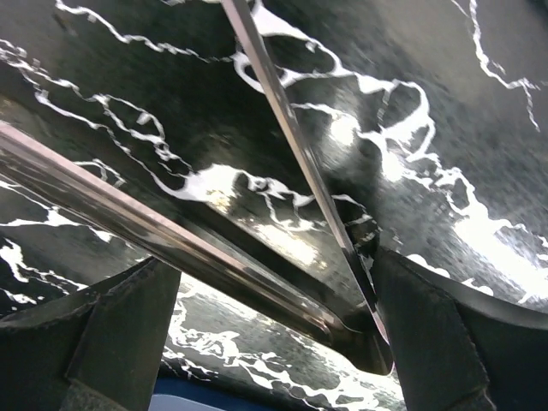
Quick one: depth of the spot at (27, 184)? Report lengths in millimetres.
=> It's roughly 137 millimetres from the lens.
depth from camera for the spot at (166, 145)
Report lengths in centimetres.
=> Roughly 12.9 centimetres from the viewpoint.
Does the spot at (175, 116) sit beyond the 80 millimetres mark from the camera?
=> Yes
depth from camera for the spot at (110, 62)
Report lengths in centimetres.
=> The spot at (110, 62) sits about 11.5 centimetres away.
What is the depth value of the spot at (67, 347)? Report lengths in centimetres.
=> Close to 7.0 centimetres.
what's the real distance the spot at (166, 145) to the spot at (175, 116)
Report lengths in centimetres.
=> Roughly 1.2 centimetres.
